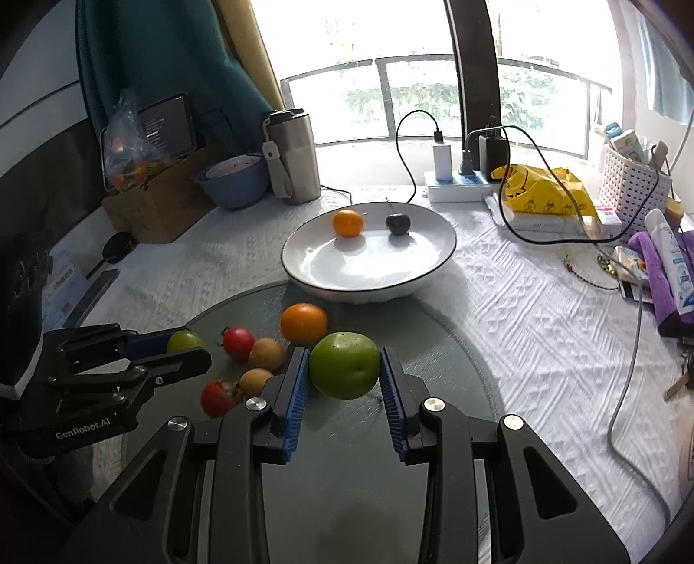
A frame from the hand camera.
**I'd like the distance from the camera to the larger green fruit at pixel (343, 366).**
0.108 meters

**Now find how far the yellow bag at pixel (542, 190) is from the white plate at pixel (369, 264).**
0.228 meters

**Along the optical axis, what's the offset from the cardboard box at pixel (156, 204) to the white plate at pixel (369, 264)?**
-0.112 meters

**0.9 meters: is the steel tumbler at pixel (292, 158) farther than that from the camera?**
No

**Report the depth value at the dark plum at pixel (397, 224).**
0.291 meters

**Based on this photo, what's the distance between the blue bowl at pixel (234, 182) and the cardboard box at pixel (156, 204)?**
0.155 meters

